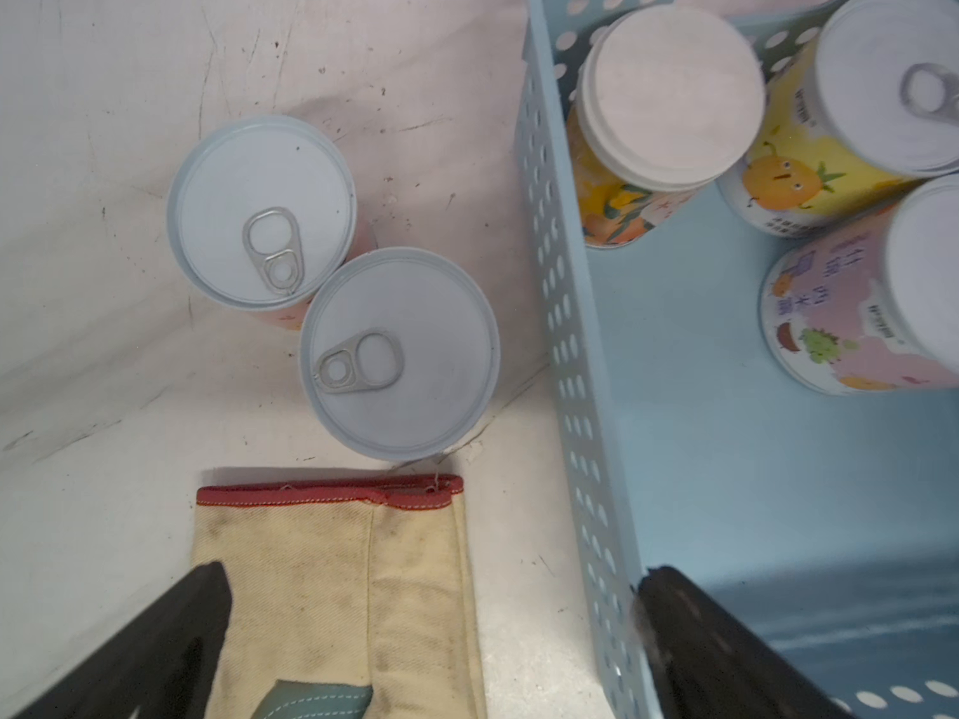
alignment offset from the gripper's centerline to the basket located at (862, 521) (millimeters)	204 to the right, then 75 down
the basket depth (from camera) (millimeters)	206
